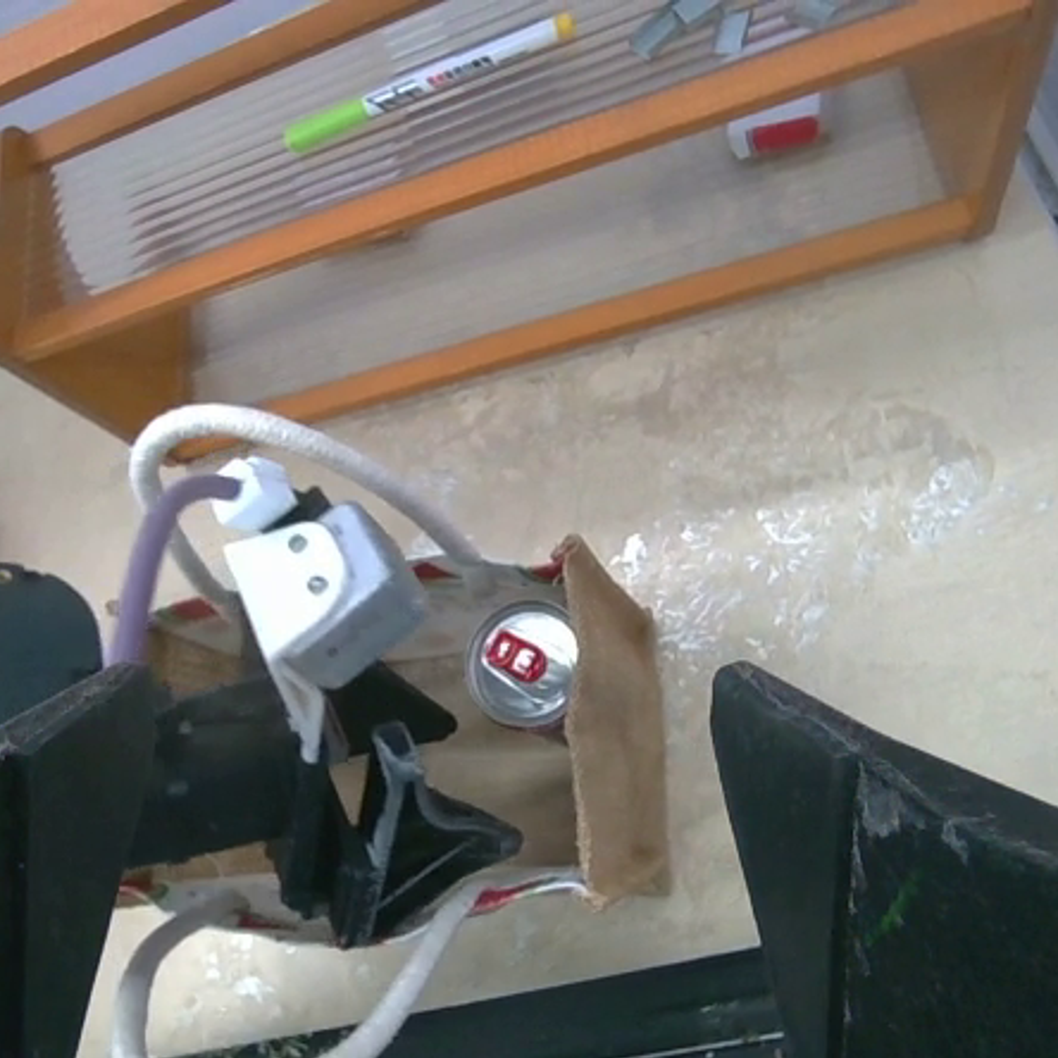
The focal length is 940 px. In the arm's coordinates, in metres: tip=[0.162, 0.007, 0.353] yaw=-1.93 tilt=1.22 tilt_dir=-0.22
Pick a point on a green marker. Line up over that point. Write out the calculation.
Green marker: at (468, 65)
Where the gripper would land: (688, 812)
Offset right in the image ≈ -0.050 m
Offset up in the image ≈ 0.316 m
Image right, in the arm's axes = (cos(yaw), sin(yaw)) = (cos(-1.93), sin(-1.93)) = (-0.352, -0.936)
Image up, in the arm's axes = (-sin(yaw), cos(yaw)) = (0.936, -0.352)
Move = offset right × image right + offset up × image up = -0.050 × (-0.352, -0.936) + 0.316 × (0.936, -0.352) = (0.313, -0.064) m
New position = tip + move = (0.162, 0.007) + (0.313, -0.064) = (0.475, -0.057) m
Length of the move = √(0.313² + (-0.064)²) = 0.319 m
Lined up before the move (within 0.02 m)? 0.319 ≥ 0.02, so no
